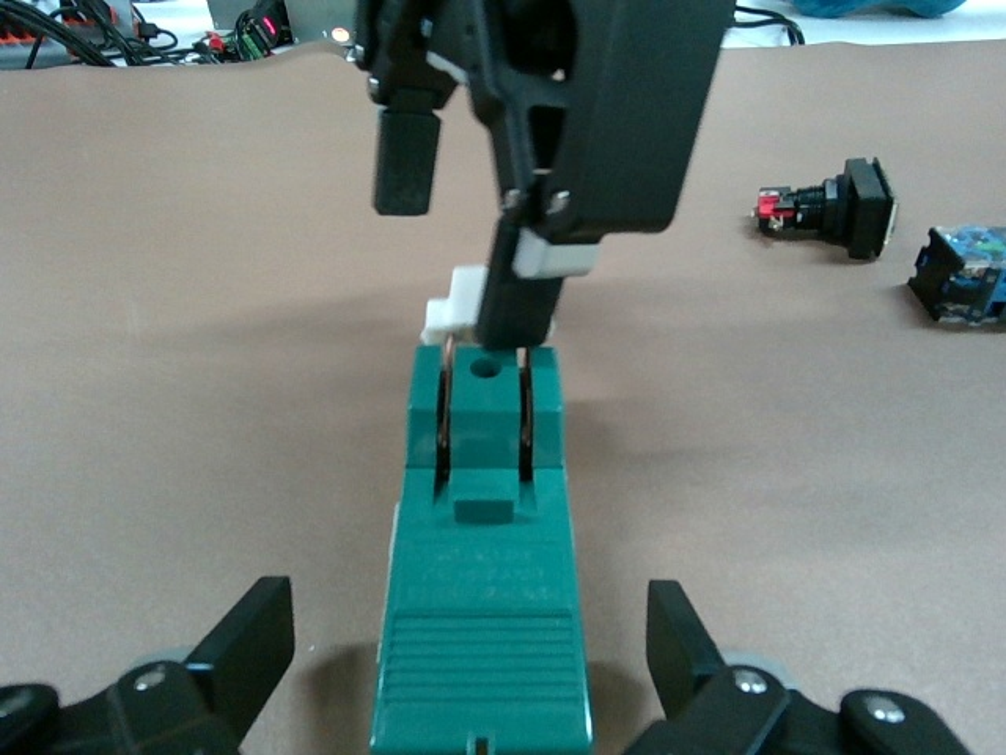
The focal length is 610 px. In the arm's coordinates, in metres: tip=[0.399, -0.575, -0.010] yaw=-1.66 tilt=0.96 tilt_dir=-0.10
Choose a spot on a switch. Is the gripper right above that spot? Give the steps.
Switch: at (484, 584)
Spot straight below the gripper: (469, 614)
Gap right in the image ≈ 0.005 m
Gap up in the image ≈ -0.011 m (measured parallel to the ground, though from here the point appears above the landing spot)
Image right, in the arm's axes = (cos(yaw), sin(yaw)) = (cos(-1.66), sin(-1.66)) = (-0.089, -0.996)
Image up, in the arm's axes = (-sin(yaw), cos(yaw)) = (0.996, -0.089)
Move = gap right · image right + gap up · image up = 0.005 · (-0.089, -0.996) + (-0.011) · (0.996, -0.089) = (-0.011, -0.004) m
Target = tip + move = (0.399, -0.575) + (-0.011, -0.004) = (0.388, -0.579) m
Distance to move = √((-0.011)² + (-0.004)²) = 0.012 m
Lined up (within 0.02 m)? 0.012 < 0.02, so yes
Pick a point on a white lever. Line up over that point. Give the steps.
White lever: at (456, 307)
Spot straight below the gripper: (469, 614)
Gap right in the image ≈ -0.003 m
Gap up in the image ≈ 0.069 m
Image right, in the arm's axes = (cos(yaw), sin(yaw)) = (cos(-1.66), sin(-1.66)) = (-0.089, -0.996)
Image up, in the arm's axes = (-sin(yaw), cos(yaw)) = (0.996, -0.089)
Move = gap right · image right + gap up · image up = -0.003 · (-0.089, -0.996) + 0.069 · (0.996, -0.089) = (0.069, -0.003) m
Target = tip + move = (0.399, -0.575) + (0.069, -0.003) = (0.468, -0.578) m
Distance to move = √(0.069² + (-0.003)²) = 0.069 m
Lined up before moving (within 0.02 m)? 0.069 ≥ 0.02, so no
